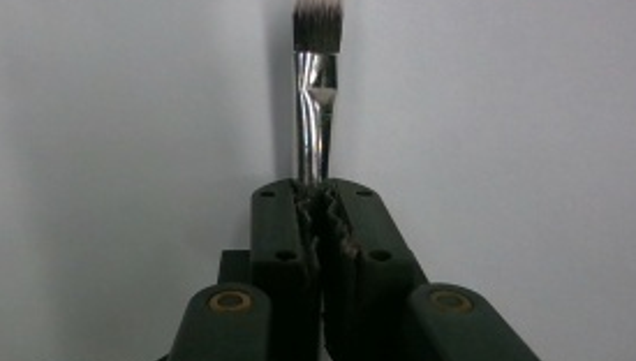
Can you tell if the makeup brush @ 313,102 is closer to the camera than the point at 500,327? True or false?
False.
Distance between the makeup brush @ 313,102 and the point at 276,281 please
3.8 centimeters.
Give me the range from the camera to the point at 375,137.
10.8 centimeters.
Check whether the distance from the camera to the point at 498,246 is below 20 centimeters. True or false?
True.
